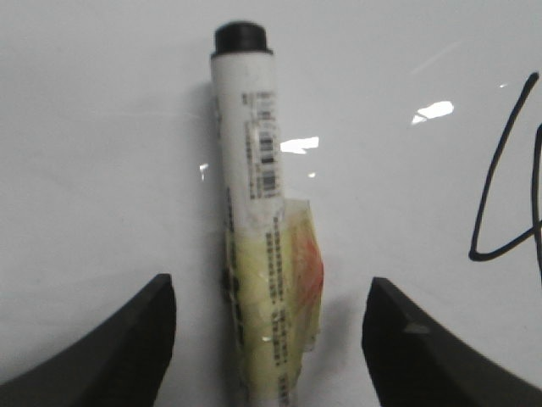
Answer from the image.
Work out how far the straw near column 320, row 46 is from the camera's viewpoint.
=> no straw visible
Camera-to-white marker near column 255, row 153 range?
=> 10.1 centimeters
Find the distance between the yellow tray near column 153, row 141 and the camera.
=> no yellow tray visible
